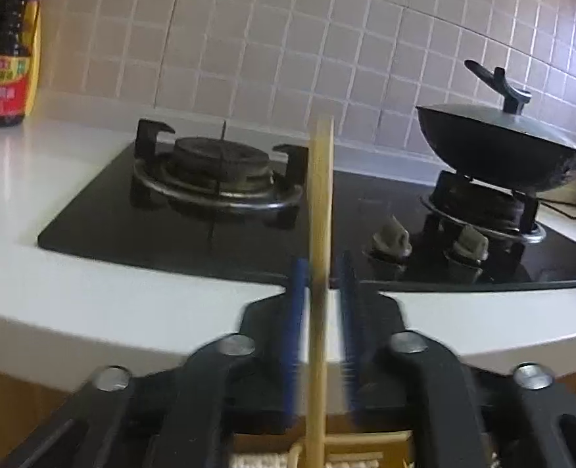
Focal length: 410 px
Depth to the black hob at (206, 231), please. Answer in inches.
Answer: Estimated at 14.4 inches.
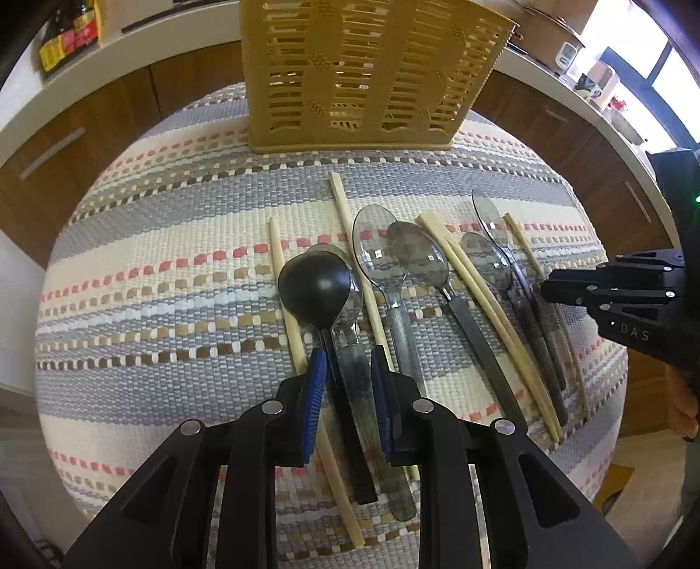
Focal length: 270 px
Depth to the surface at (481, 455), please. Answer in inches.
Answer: Estimated at 2.4 inches.
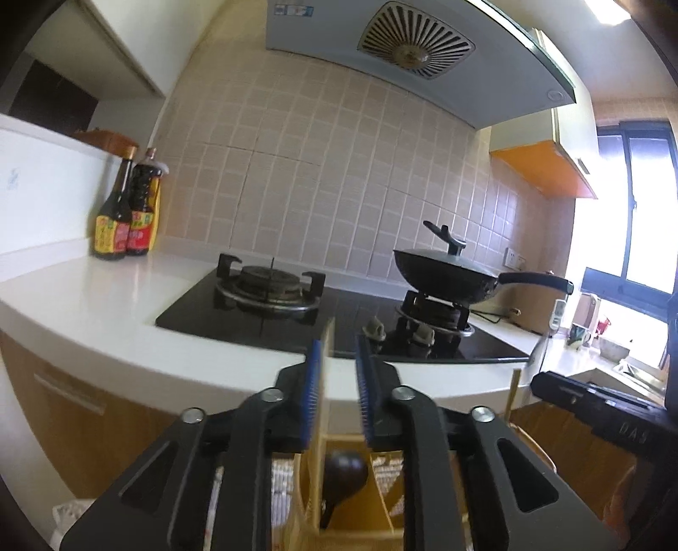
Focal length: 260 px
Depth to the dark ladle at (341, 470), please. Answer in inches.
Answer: Estimated at 5.3 inches.
